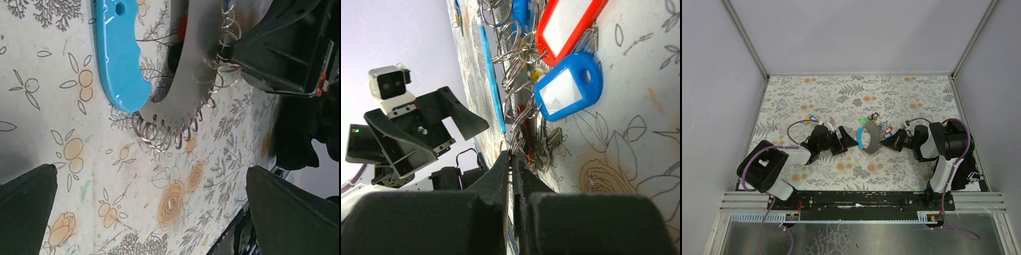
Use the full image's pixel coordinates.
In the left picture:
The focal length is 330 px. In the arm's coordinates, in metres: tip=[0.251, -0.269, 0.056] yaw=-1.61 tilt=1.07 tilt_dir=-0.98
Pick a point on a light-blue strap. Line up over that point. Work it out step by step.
Light-blue strap: pixel (115, 25)
Going straight down, the gripper lands at: (81, 149)
Offset right in the image ~ 0.024 m
Offset up in the image ~ 0.062 m
Image right, in the arm's axes = (cos(yaw), sin(yaw)) = (cos(-1.61), sin(-1.61)) = (-0.039, -0.999)
Image up, in the arm's axes = (-sin(yaw), cos(yaw)) = (0.999, -0.039)
Move = offset right * image right + offset up * image up = 0.024 * (-0.039, -0.999) + 0.062 * (0.999, -0.039) = (0.061, -0.026) m
Target = tip + move = (0.251, -0.269) + (0.061, -0.026) = (0.312, -0.295) m
Distance to move = sqrt(0.061**2 + (-0.026)**2) = 0.066 m
Lined up already (within 0.02 m)? 0.066 >= 0.02, so no
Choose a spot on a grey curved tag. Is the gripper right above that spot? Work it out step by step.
Grey curved tag: pixel (199, 0)
Going straight down, the gripper lands at: (81, 149)
Offset right in the image ~ 0.110 m
Offset up in the image ~ 0.078 m
Image right, in the arm's axes = (cos(yaw), sin(yaw)) = (cos(-1.61), sin(-1.61)) = (-0.039, -0.999)
Image up, in the arm's axes = (-sin(yaw), cos(yaw)) = (0.999, -0.039)
Move = offset right * image right + offset up * image up = 0.110 * (-0.039, -0.999) + 0.078 * (0.999, -0.039) = (0.074, -0.113) m
Target = tip + move = (0.251, -0.269) + (0.074, -0.113) = (0.325, -0.382) m
Distance to move = sqrt(0.074**2 + (-0.113)**2) = 0.135 m
Lined up (within 0.02 m)? 0.135 >= 0.02, so no
